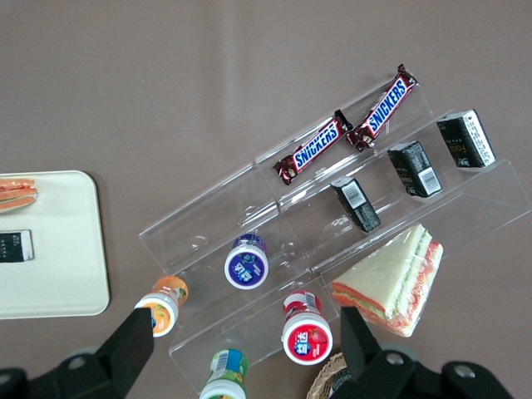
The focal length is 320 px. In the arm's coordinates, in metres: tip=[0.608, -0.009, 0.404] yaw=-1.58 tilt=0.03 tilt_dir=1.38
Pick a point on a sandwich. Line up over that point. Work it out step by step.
Sandwich: at (386, 286)
Where the gripper would land: (271, 201)
Offset right in the image ≈ 0.129 m
Offset up in the image ≈ -0.064 m
Image right, in the arm's axes = (cos(yaw), sin(yaw)) = (cos(-1.58), sin(-1.58)) = (-0.009, -1.000)
Image up, in the arm's axes = (-sin(yaw), cos(yaw)) = (1.000, -0.009)
Move = offset right × image right + offset up × image up = 0.129 × (-0.009, -1.000) + (-0.064) × (1.000, -0.009) = (-0.065, -0.128) m
New position = tip + move = (0.608, -0.009) + (-0.065, -0.128) = (0.543, -0.137) m
Distance to move = √((-0.065)² + (-0.128)²) = 0.144 m
Lined up to begin with (within 0.02 m)? 0.144 ≥ 0.02, so no
